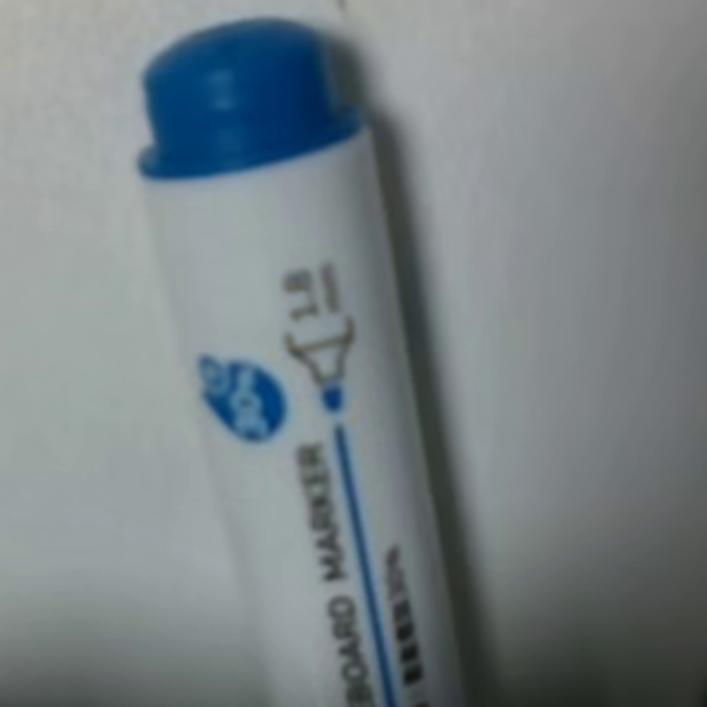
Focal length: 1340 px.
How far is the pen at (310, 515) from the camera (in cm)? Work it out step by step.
Real span ≈ 1.5 cm
Opposite edges: (231, 531), (431, 491)
Apparent span = √((431 − 231)² + (531 − 491)²) = 204 px
Distance = focal length × real span ÷ apparent span = 1340 × 1.5 ÷ 204 = 9.9 cm
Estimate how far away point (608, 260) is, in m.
0.10
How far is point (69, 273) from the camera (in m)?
0.10
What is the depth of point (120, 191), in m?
0.10
